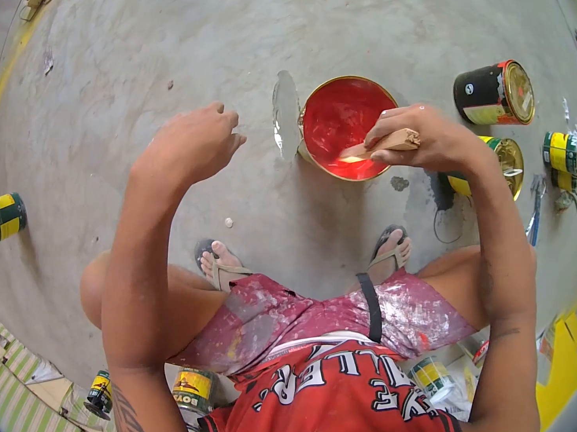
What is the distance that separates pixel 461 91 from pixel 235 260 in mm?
744

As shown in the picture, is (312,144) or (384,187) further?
(384,187)

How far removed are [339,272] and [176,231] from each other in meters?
0.428

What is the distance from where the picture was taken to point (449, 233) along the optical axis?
0.616 meters

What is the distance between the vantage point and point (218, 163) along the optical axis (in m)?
0.238

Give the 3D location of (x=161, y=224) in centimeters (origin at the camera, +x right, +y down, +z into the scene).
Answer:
(-11.1, 0.9, 19.1)

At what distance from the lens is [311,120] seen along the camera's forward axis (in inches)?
16.60

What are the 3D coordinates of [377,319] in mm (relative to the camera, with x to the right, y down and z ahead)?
(158, 189, 385)

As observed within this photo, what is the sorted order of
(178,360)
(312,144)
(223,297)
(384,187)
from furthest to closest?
(384,187) > (312,144) > (223,297) > (178,360)

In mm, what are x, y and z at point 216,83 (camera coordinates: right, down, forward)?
(-165, -298, 469)

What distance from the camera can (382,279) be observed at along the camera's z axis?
1.876ft

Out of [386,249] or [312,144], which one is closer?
[312,144]

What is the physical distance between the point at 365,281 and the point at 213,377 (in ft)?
2.267

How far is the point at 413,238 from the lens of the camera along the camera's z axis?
0.612 m

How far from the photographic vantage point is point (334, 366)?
0.240m

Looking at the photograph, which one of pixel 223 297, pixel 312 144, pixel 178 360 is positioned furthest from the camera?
pixel 312 144

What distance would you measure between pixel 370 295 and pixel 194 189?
448mm

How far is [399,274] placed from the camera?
0.452 meters

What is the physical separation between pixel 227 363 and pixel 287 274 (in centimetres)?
31.0

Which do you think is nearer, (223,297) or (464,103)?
(223,297)

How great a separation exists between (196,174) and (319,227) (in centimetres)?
41.0

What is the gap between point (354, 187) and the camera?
55.5 centimetres

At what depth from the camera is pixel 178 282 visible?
312 mm
